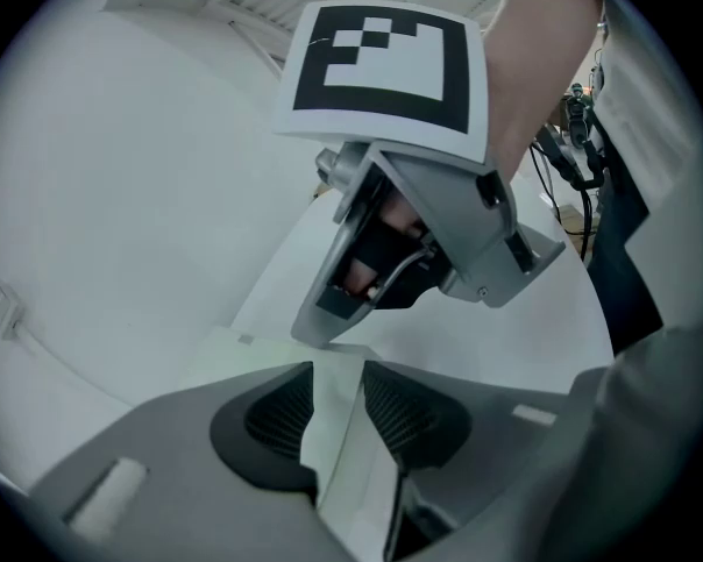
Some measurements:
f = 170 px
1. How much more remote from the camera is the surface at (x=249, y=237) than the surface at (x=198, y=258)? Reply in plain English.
By about 16.1 centimetres.
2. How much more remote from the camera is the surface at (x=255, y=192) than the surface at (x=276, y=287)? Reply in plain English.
By about 22.7 centimetres.
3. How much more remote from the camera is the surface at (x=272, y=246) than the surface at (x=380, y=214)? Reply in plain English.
By about 55.0 centimetres.
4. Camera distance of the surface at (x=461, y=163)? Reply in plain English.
It's about 5.3 centimetres away.
